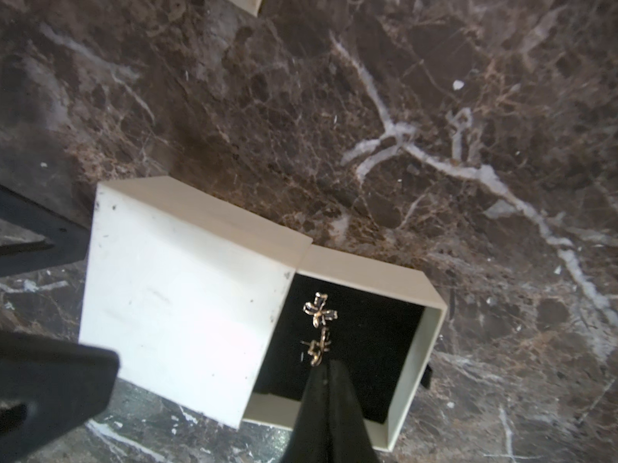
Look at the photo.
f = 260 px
**What's the camera's distance to the surface at [556, 299]?**
120 mm

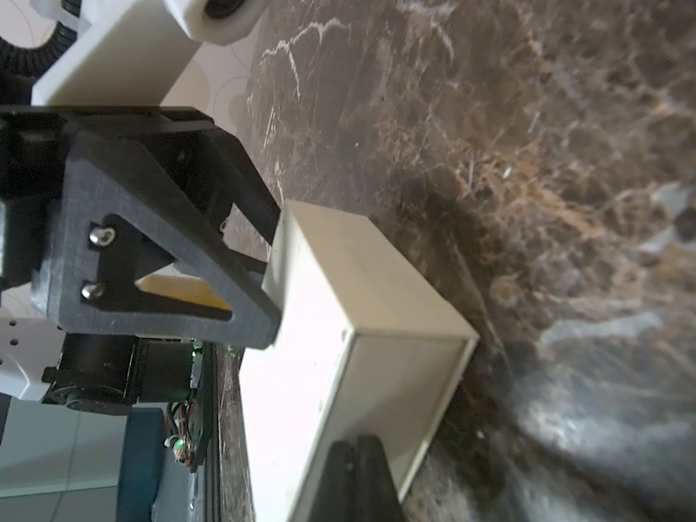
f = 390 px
**What's the camera's distance to the surface at [204, 316]?**
140 mm

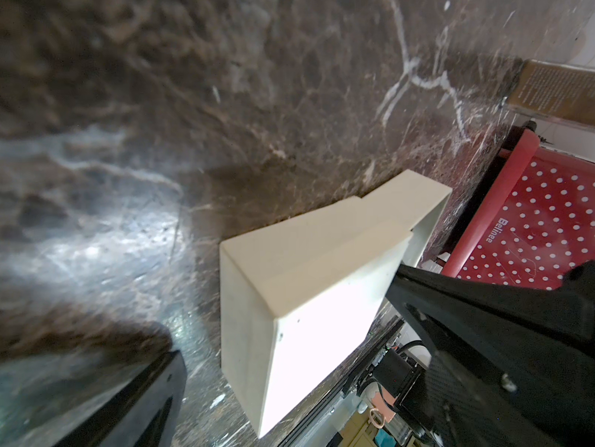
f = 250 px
**What's the camera's distance to the surface at [224, 41]?**
60 mm

